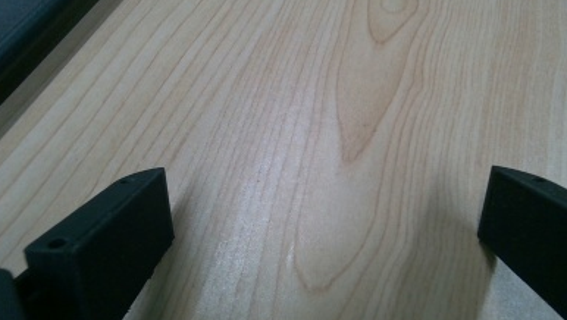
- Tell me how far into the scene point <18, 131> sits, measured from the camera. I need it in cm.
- It's about 14.1 cm away.
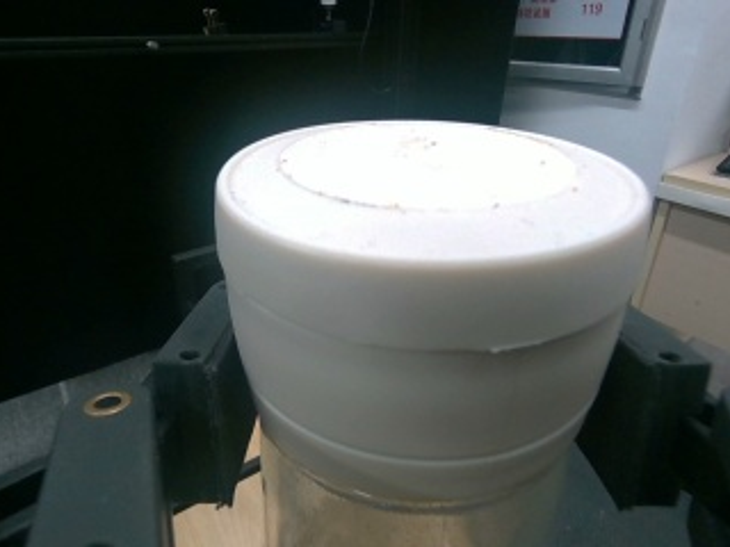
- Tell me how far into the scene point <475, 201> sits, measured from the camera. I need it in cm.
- It's about 6.3 cm away.
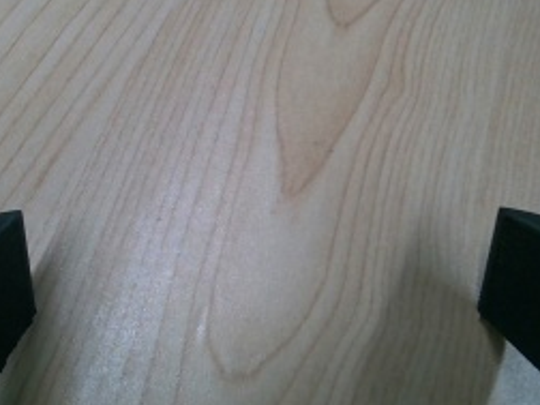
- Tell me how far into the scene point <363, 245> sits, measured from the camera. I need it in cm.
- It's about 13.1 cm away.
